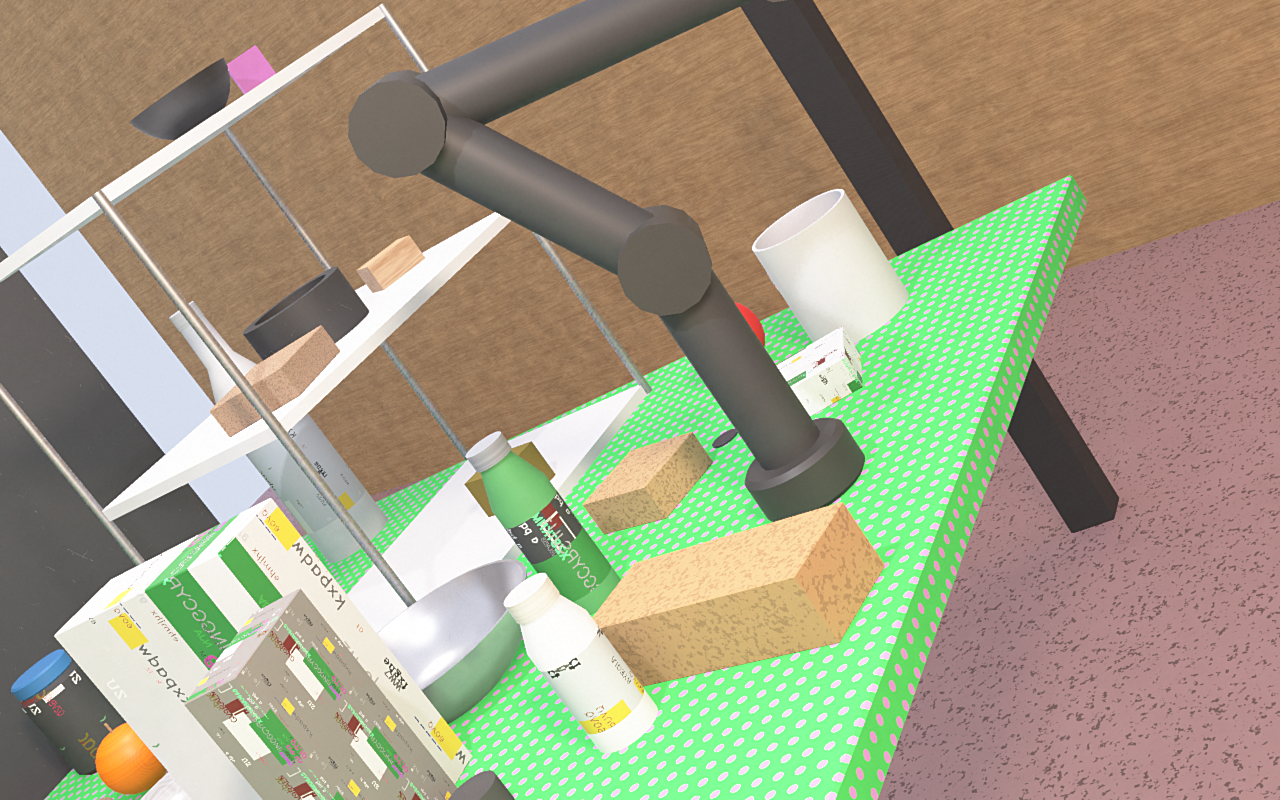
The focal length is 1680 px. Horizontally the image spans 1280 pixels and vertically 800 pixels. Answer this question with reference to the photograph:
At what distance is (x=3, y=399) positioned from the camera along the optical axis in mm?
1376

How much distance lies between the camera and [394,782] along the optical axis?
3.210ft

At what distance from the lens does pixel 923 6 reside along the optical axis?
3.692m

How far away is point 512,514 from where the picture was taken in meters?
1.165

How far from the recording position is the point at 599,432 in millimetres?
1537

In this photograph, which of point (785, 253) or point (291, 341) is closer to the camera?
point (785, 253)

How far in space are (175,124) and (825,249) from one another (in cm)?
52.7

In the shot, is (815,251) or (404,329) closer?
(815,251)

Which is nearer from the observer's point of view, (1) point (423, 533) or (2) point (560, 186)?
(2) point (560, 186)

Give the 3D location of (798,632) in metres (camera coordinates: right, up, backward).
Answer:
(0.088, -0.130, -0.938)

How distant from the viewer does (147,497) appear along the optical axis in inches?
53.97

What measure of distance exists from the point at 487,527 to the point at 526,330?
11.919ft

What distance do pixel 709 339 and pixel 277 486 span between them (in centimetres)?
77.7

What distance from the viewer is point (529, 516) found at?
1.165m

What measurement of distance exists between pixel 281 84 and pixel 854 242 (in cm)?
48.2

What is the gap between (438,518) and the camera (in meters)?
1.614

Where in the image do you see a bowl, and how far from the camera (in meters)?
(187, 104), 1.330 meters

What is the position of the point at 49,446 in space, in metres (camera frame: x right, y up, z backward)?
(-0.488, -0.038, -1.391)

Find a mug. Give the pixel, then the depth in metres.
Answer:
[830,268], 1.336 metres
